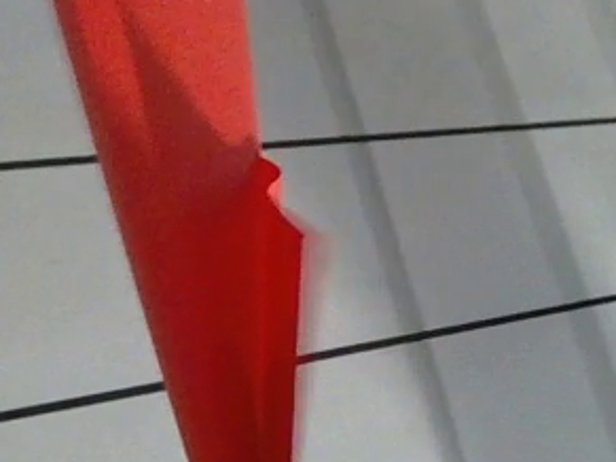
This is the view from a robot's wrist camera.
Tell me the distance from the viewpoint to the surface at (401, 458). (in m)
0.358
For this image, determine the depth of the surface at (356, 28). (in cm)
43.8
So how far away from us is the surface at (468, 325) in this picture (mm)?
401
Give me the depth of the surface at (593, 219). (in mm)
458
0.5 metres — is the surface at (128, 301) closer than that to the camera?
yes
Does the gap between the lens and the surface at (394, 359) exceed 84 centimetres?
no
